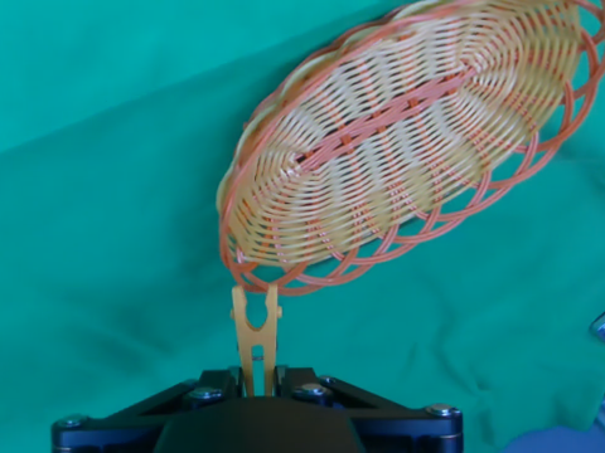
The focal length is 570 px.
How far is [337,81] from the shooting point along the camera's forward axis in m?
0.263

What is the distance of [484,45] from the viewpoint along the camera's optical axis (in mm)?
292

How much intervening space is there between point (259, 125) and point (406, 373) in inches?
14.95

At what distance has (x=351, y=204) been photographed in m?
0.321

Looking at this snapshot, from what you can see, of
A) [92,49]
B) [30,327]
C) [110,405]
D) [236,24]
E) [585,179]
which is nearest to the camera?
[92,49]

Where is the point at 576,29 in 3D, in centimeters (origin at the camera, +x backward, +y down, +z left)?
(-28.3, -9.5, -13.2)

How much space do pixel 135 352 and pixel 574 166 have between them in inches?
13.19

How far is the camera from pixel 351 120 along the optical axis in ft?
0.937

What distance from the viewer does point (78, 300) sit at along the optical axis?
290 millimetres

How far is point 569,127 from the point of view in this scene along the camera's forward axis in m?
0.316

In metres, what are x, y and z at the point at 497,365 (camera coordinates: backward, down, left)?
(-0.652, 0.155, -0.216)

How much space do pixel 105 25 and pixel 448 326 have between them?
0.410 m

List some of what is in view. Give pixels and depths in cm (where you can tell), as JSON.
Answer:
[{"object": "clamp", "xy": [255, 330]}, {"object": "oval wicker basket", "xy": [415, 150], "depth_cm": 32.1}]

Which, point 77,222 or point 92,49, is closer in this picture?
point 92,49

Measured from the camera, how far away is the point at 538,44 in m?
0.297

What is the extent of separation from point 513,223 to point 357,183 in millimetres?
189

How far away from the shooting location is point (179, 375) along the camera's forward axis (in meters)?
0.376

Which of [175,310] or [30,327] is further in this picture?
[175,310]
